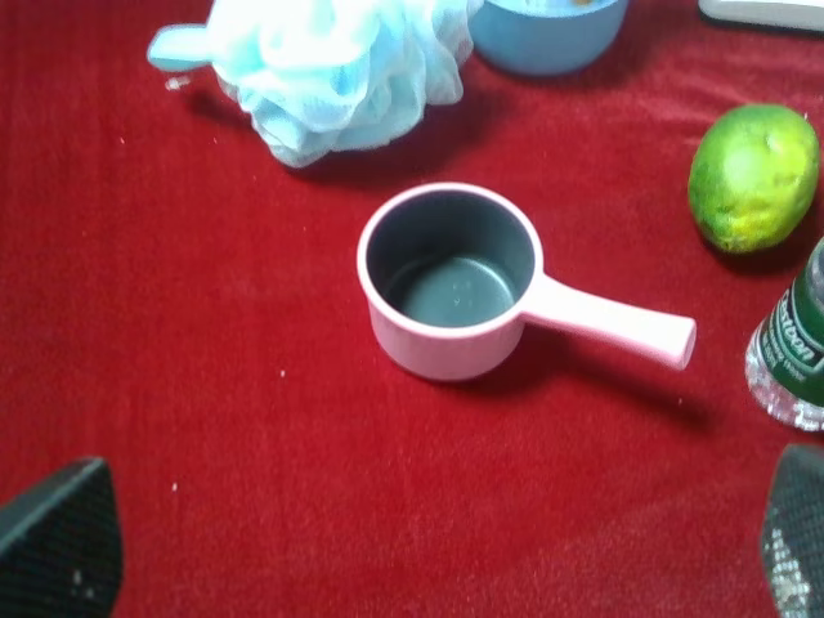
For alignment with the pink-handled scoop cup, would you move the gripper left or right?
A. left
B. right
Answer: B. right
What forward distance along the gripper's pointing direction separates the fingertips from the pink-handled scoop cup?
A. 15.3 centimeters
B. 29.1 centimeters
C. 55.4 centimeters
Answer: B. 29.1 centimeters
